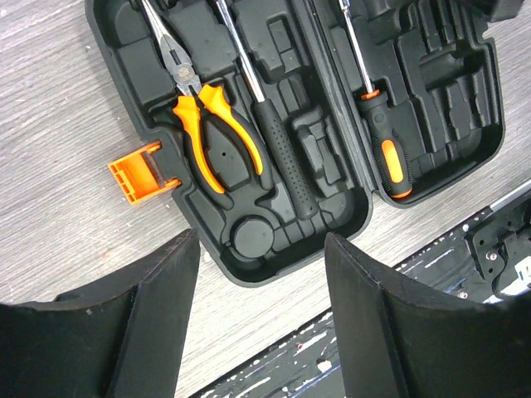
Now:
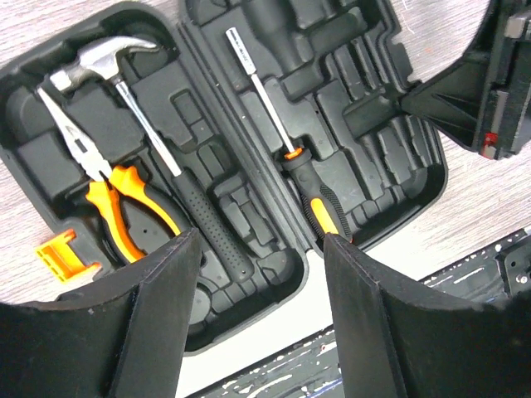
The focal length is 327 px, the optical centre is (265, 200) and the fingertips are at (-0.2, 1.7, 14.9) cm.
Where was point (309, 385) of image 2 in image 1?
[289, 385]
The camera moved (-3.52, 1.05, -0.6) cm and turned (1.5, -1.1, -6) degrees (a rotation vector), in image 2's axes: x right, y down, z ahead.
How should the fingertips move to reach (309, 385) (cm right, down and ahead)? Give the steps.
Same point in image 1: (289, 385)
Lens distortion: small
Corrected for the turn = (289, 385) rotated by (-1.5, 1.1, 6) degrees = (275, 399)
Parallax in x = 275 − 309 = -34 px
Pixels from centre = 275 − 265 = 10 px
Depth = (focal length × move right − pixels from centre × move ahead) / parallax = (327 × (-3.52) − 10 × (-0.6)) / (-34) = (-1151.04 − (-6)) / (-34) = -1145.04 / (-34) = 33.7 cm
Right of the camera ≈ 4.5 cm
Down from the camera ≈ 19.3 cm
Offset = (right, down, depth) − fingertips = (4.5, 19.3, 33.7) − (-0.2, 1.7, 14.9) = (4.7, 17.6, 18.8) cm
Would closing now pinch that exact spot? no
